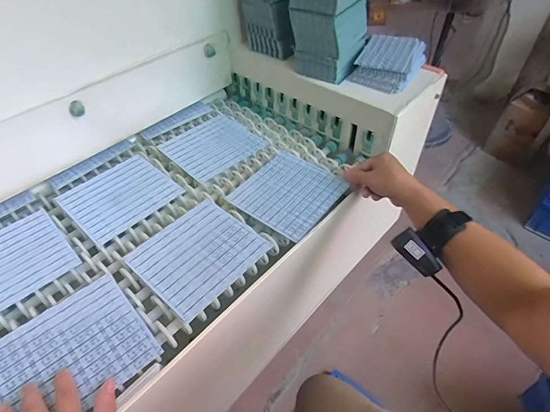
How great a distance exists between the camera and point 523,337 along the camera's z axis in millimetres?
391

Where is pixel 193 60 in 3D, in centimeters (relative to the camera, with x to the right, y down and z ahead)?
(-16.6, -29.8, 73.6)

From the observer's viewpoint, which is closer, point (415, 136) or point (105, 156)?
point (105, 156)

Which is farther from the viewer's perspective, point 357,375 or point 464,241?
point 357,375

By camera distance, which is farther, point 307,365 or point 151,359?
point 307,365

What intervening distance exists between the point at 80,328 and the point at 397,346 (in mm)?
1320

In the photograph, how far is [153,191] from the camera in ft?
2.028

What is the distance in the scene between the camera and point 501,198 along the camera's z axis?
2.003 metres

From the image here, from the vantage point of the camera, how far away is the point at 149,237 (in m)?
0.551

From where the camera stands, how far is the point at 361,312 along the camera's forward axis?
1.493m

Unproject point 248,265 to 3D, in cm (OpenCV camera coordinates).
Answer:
(-3.8, 8.5, 51.1)

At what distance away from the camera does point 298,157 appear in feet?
2.244

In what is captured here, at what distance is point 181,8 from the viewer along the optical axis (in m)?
0.698

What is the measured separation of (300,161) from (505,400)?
1.406 meters

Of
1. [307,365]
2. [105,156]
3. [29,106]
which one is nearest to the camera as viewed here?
[29,106]

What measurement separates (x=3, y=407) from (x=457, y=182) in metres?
2.230

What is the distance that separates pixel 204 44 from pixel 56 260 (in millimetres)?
493

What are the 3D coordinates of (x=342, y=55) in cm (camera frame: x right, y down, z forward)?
(12.2, -27.2, 65.1)

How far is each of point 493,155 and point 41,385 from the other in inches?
97.31

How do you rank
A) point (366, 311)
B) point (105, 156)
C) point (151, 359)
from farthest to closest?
point (366, 311) > point (105, 156) > point (151, 359)

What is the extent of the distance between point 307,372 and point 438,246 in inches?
39.82

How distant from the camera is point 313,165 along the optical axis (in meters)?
0.663

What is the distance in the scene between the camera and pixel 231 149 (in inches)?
27.35
